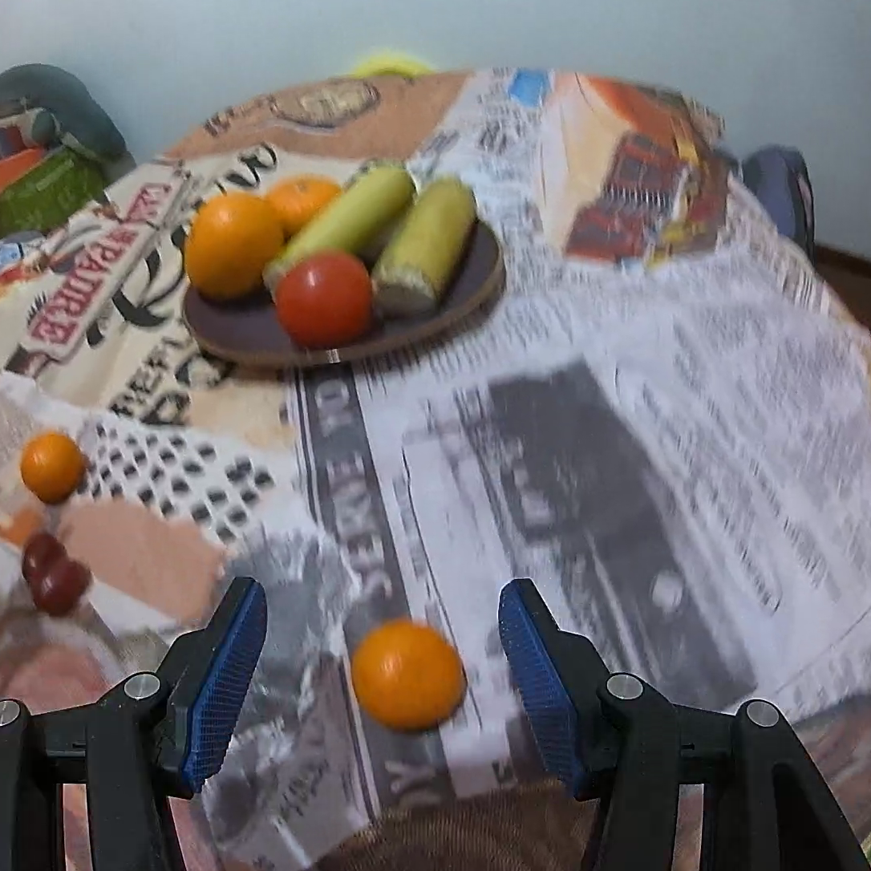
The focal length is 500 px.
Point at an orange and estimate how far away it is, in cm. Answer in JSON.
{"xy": [409, 678], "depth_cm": 13.3}
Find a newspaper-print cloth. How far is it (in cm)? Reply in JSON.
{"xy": [658, 435], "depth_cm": 19.1}
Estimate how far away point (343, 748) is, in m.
0.141
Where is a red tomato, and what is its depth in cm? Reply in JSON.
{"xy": [324, 294], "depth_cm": 21.8}
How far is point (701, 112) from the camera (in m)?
0.423
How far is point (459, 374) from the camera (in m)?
0.227
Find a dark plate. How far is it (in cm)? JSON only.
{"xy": [240, 330], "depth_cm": 26.5}
